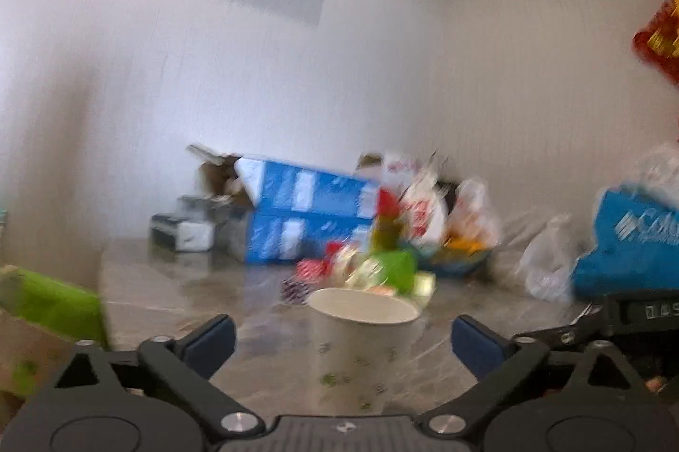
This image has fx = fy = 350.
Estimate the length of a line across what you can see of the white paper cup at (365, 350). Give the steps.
Actual span ~ 6.0 cm
Endpoints: (312, 353), (410, 349)
Span in pixels = sqrt((410 - 312)**2 + (353 - 349)**2) = 98 px
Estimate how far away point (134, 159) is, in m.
0.709
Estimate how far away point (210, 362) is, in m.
0.112
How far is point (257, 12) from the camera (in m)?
0.828
